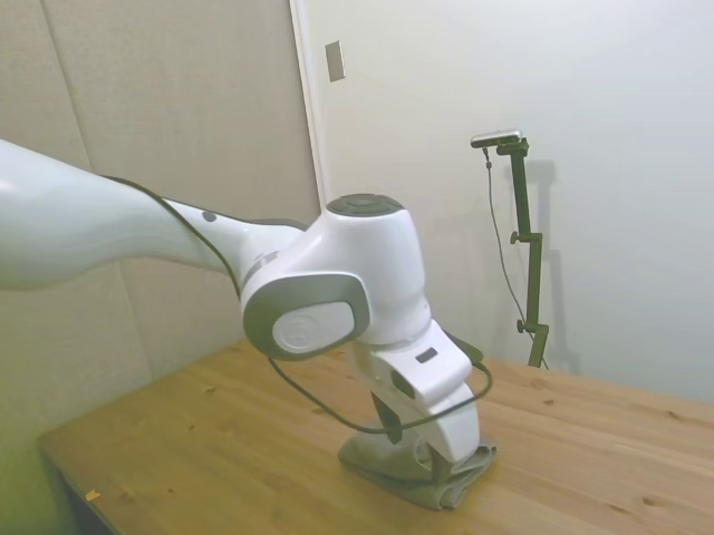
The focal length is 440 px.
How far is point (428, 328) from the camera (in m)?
0.431
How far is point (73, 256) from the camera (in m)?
0.331
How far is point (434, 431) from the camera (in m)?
0.438
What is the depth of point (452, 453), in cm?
41.9
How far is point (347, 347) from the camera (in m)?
0.551
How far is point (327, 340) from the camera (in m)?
0.382
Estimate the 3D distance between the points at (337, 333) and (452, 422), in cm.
13.7
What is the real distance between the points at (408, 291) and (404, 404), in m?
0.147
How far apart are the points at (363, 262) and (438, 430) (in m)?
0.187
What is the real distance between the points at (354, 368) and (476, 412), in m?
0.188
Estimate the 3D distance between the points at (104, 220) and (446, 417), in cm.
33.6
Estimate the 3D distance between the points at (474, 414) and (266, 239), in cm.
27.0
